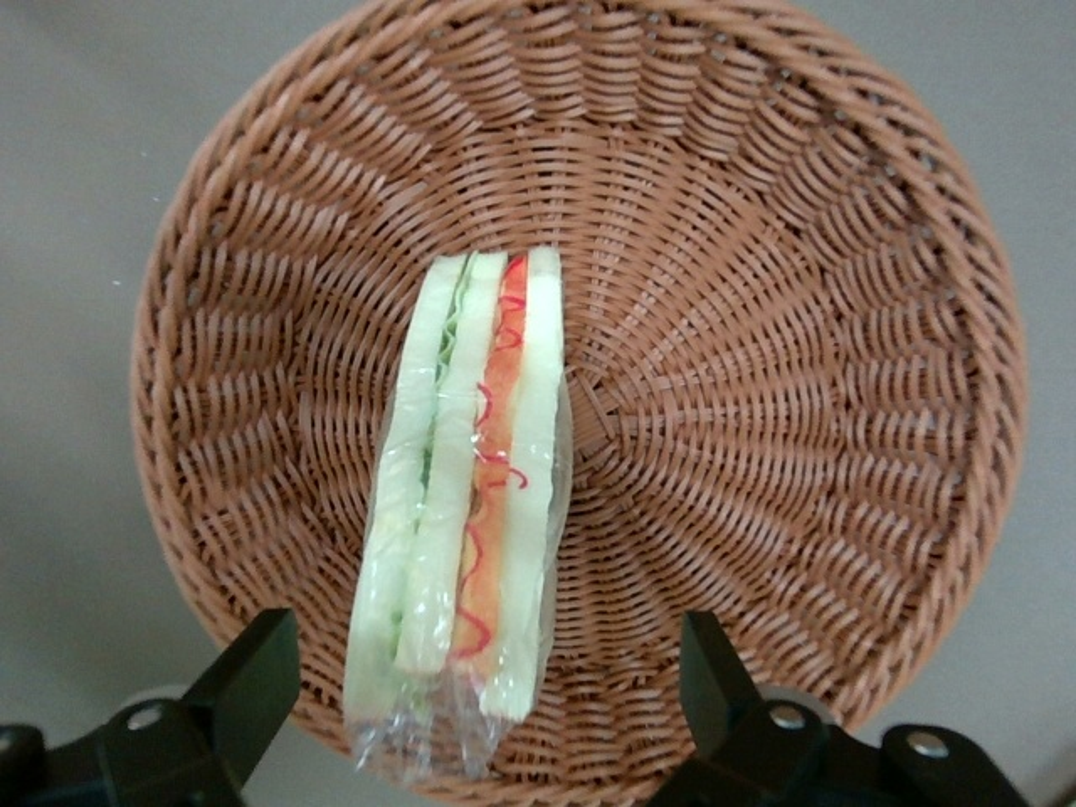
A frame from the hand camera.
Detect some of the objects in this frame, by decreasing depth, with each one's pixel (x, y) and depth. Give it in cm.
1. brown wicker basket: [794, 337]; 24.3 cm
2. wrapped sandwich: [449, 643]; 15.9 cm

